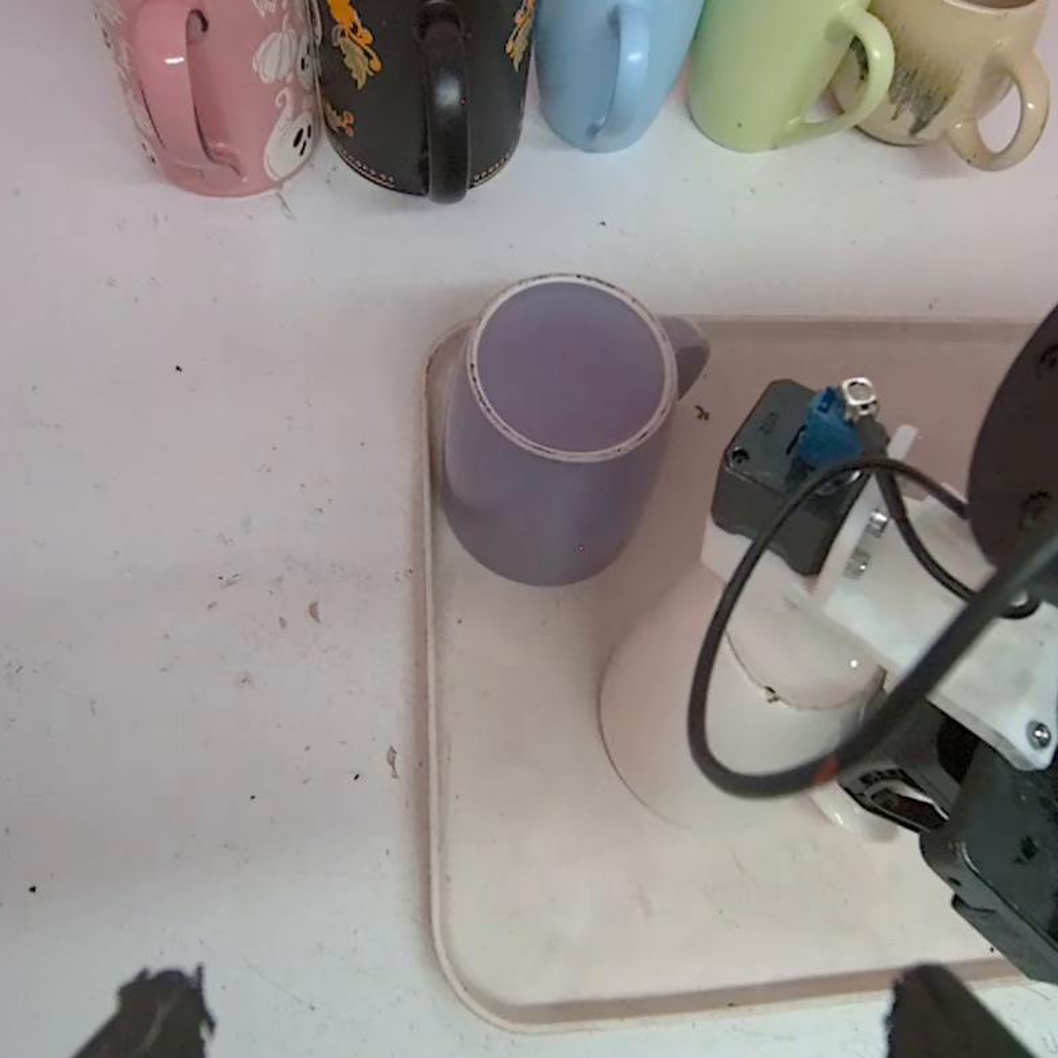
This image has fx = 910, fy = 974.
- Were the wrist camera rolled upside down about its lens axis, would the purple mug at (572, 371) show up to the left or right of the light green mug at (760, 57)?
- Right
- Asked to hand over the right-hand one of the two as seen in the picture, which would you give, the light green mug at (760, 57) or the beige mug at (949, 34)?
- The beige mug
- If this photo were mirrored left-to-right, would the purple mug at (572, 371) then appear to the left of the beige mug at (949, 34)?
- No
